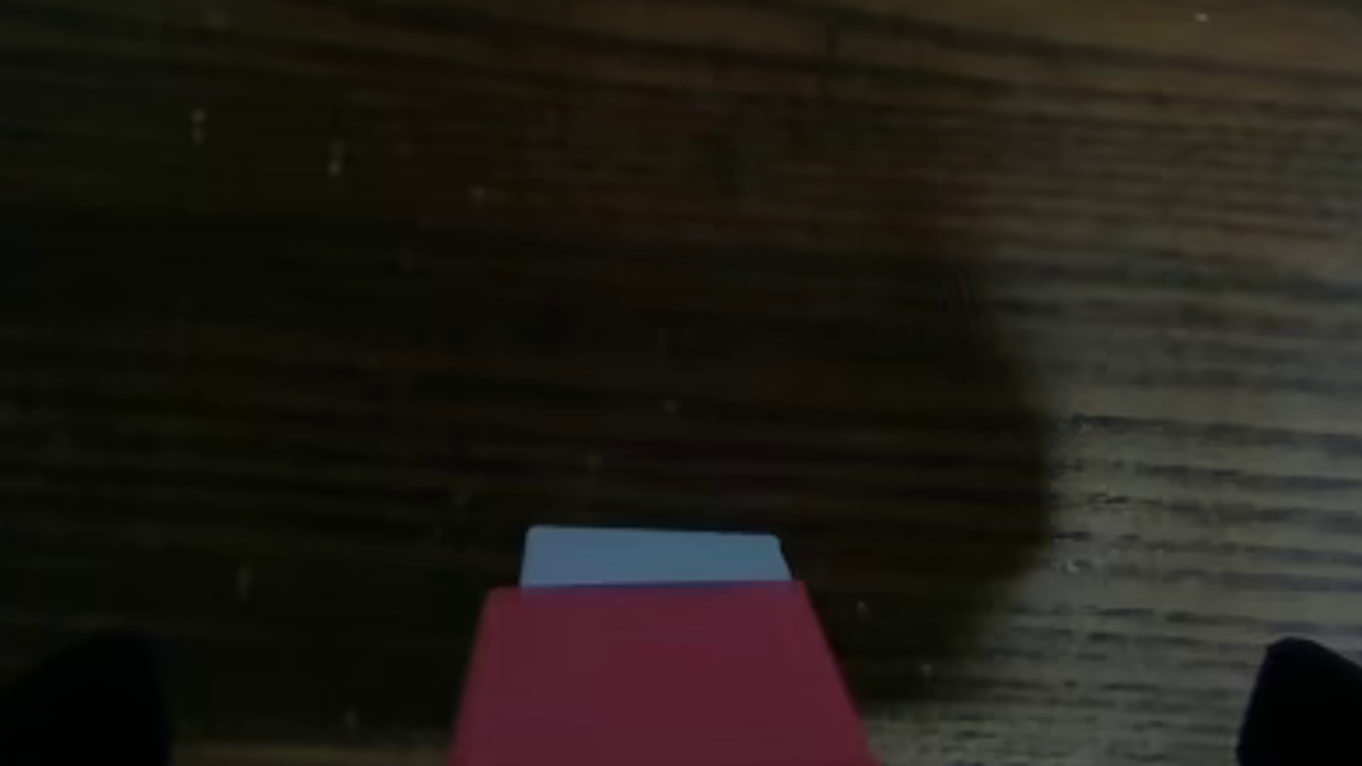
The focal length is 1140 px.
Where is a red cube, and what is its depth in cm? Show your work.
Pixel: (659, 750)
Opposite edges: (453, 750), (870, 750)
Size in the image = 870 − 453 = 417 px
True size ≈ 2.5 cm
Distance = focal length × true size / size in the image = 1140 × 2.5 / 417 = 6.8 cm
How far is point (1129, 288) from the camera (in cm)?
11.8
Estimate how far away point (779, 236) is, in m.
0.114
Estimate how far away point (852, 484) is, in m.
0.118
